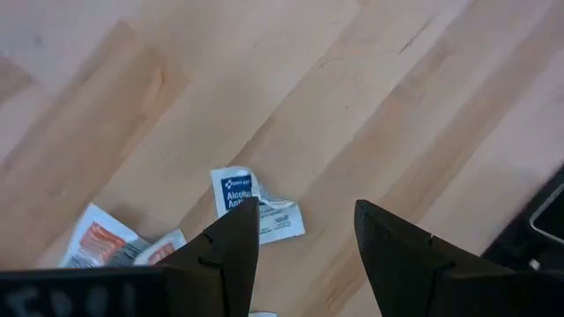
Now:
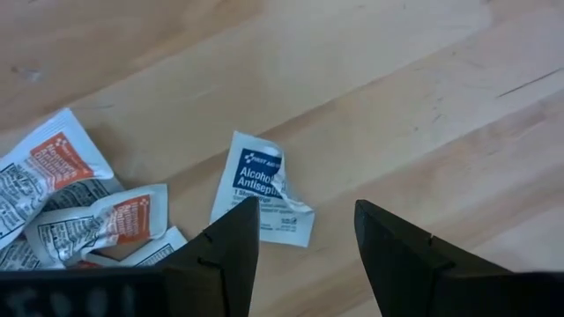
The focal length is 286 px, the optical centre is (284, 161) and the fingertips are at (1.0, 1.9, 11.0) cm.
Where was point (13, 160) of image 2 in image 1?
[71, 254]
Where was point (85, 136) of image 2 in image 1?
[109, 217]
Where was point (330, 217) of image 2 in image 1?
[313, 202]
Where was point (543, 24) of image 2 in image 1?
out of view
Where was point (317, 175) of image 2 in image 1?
[286, 175]
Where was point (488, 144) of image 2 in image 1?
[414, 93]
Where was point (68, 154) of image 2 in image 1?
[104, 235]
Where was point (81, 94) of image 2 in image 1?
[97, 190]
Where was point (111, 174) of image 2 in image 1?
[136, 237]
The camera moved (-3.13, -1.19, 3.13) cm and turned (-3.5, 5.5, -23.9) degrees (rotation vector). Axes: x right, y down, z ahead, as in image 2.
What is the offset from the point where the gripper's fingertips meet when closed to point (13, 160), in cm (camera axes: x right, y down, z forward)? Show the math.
In image 1: (71, 254)
Lens distortion: small
Without the rotation = (71, 254) rotated by (3.5, -5.5, 23.9) degrees = (10, 136)
Shift in y = 136 - 160 = -24 px
Pixels from centre = 136 - 161 = -25 px
Depth = (focal length * move down - pixels from centre * move ahead) / shift = (286 * (-1.19) - (-25) * 3.13) / (-24) = (-340.34 - (-78.25)) / (-24) = -262.09 / (-24) = 10.9 cm
Right of the camera: about -10.5 cm
Down from the camera: about 0.0 cm
From the fingertips = (right, down, depth) - fingertips = (-10.5, 0.0, 10.9) - (1.0, 1.9, 11.0) = (-11.5, -1.9, -0.1) cm
Between the fingers? no
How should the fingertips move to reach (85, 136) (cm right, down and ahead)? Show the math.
In image 1: (109, 217)
Lens distortion: small
Without the rotation = (109, 217) rotated by (3.5, -5.5, 23.9) degrees = (65, 116)
Shift in x = 65 - 85 = -20 px
Pixels from centre = 65 - 284 = -219 px
Depth = (focal length * move right - pixels from centre * move ahead) / shift = (286 * (-3.13) - (-219) * 3.13) / (-20) = (-895.18 - (-685.47)) / (-20) = -209.71 / (-20) = 10.5 cm
Right of the camera = (x - centre x) * depth / focal length = (85 - 284) * 10.5 / 286 = -7.3 cm
Down from the camera = (y - centre y) * depth / focal length = (136 - 161) * 10.5 / 286 = -0.9 cm
From the fingertips = (right, down, depth) - fingertips = (-7.3, -0.9, 10.5) - (1.0, 1.9, 11.0) = (-8.3, -2.8, -0.5) cm
Between the fingers? no
